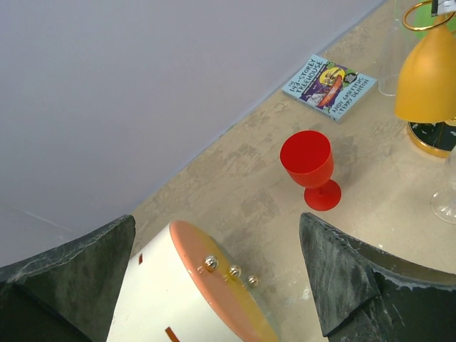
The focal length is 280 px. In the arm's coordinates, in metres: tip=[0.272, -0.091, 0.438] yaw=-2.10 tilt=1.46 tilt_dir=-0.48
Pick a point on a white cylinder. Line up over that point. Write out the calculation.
White cylinder: pixel (160, 299)
Where the gripper would land: (327, 321)
Offset right in the picture ≈ -0.156 m
Offset up in the picture ≈ 0.003 m
Picture right, in the arm's axes = (cos(yaw), sin(yaw)) = (cos(-2.10), sin(-2.10)) = (-0.505, -0.863)
Picture up, in the arm's axes = (-sin(yaw), cos(yaw)) = (0.863, -0.505)
Move = offset right × picture right + offset up × picture up = -0.156 × (-0.505, -0.863) + 0.003 × (0.863, -0.505) = (0.081, 0.133) m
Target = tip + move = (0.272, -0.091) + (0.081, 0.133) = (0.353, 0.042) m
Distance to move = √(0.081² + 0.133²) = 0.156 m
Already lined up (within 0.02 m)? 0.156 ≥ 0.02, so no
